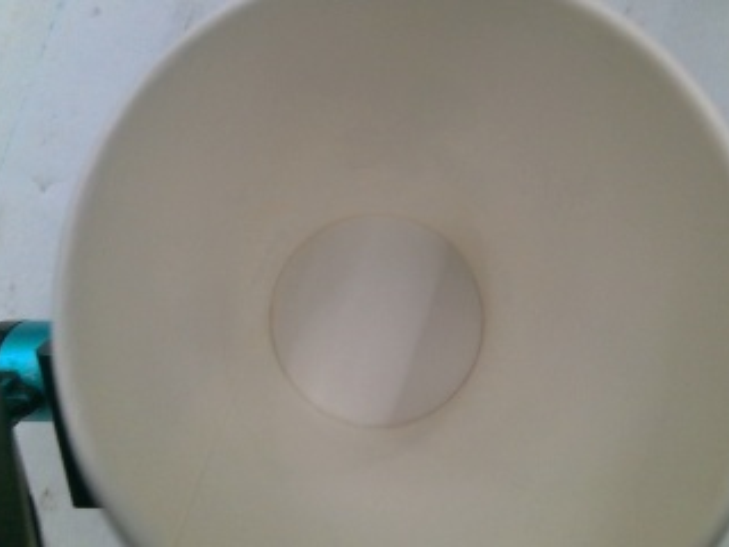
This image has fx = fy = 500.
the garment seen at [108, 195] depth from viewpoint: Not in this picture
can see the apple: No
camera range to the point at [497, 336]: 12.0cm
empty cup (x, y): [374, 320]
